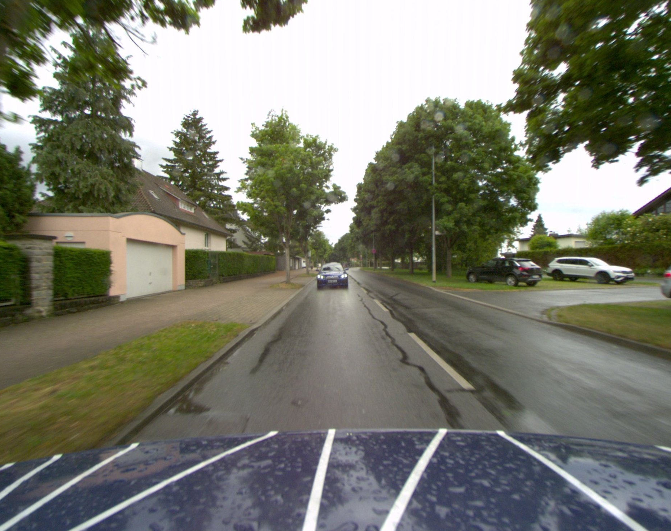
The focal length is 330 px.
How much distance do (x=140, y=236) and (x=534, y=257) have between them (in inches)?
1708

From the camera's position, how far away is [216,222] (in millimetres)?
39014

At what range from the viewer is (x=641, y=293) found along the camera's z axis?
1428 centimetres

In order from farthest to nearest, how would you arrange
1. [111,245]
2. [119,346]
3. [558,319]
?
[111,245] > [558,319] > [119,346]

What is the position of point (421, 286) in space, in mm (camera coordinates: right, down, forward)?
(4664, 1131, 17959)

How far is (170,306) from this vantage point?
11.6m

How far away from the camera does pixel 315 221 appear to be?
35347mm

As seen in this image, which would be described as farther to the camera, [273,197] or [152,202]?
[152,202]

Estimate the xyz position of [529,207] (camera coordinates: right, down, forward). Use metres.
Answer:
(12.67, -3.77, 21.58)

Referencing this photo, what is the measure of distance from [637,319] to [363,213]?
2604 centimetres

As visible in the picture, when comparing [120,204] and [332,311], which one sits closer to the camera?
[332,311]

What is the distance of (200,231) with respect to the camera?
104 feet

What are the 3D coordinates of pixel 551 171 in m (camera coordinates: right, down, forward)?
(6.09, -2.64, 9.30)

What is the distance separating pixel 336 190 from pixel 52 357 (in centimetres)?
1454

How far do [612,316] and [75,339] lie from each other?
12.3 m

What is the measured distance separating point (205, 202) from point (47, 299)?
118 ft

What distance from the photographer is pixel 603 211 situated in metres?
34.5

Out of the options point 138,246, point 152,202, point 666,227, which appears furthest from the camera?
point 666,227

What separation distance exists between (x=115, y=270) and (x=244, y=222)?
37.6 meters

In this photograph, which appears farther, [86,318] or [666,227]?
[666,227]

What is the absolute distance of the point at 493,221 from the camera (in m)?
19.9

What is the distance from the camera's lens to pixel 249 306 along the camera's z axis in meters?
11.6

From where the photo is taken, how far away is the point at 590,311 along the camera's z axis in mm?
8985
